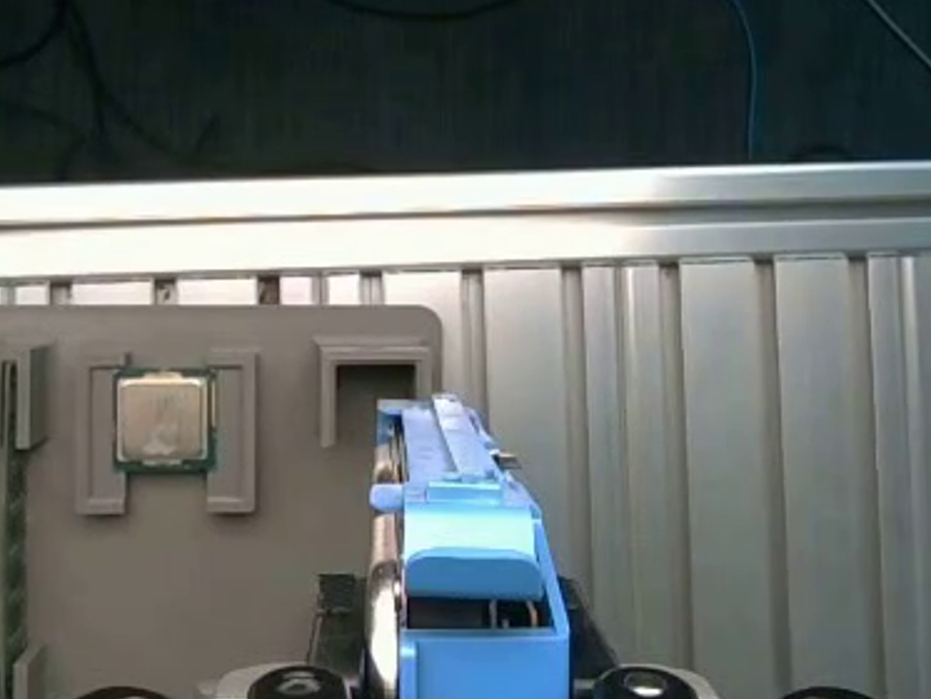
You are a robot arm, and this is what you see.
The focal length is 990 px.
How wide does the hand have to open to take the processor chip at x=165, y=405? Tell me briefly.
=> Maybe 3.3 centimetres.
